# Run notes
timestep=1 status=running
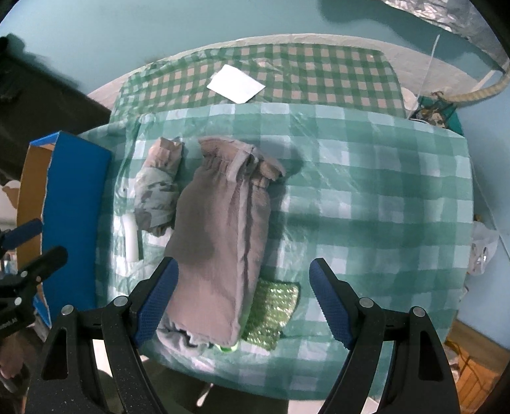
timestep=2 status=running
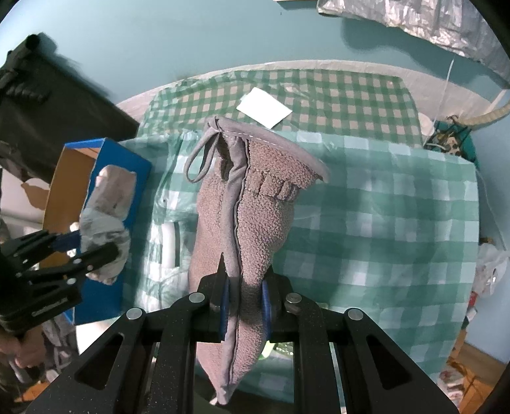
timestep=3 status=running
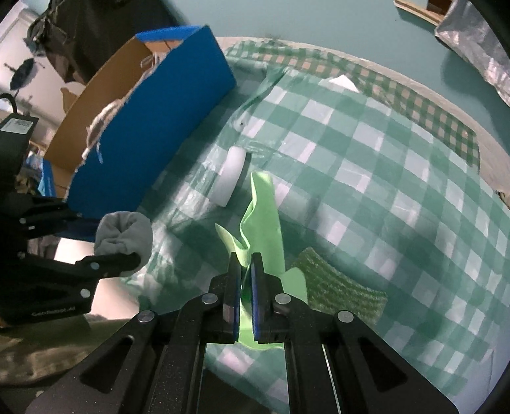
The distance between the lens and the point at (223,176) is 8.3 inches.
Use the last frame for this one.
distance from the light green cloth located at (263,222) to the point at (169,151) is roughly 7.0 inches
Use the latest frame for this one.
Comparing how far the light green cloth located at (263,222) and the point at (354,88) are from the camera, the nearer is the light green cloth located at (263,222).
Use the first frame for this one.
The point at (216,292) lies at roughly 6.8 inches from the camera.
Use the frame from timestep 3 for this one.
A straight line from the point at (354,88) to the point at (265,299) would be 28.9 inches long.
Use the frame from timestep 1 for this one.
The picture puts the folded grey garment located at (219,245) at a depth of 7.0 inches.
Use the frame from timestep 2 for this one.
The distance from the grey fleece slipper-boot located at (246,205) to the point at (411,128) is 28.7 inches.
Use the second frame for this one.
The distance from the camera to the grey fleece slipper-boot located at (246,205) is 4.0 inches.
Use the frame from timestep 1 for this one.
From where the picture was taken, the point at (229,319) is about 6.5 inches away.
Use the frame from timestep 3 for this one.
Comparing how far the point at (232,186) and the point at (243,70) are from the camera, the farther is the point at (243,70).
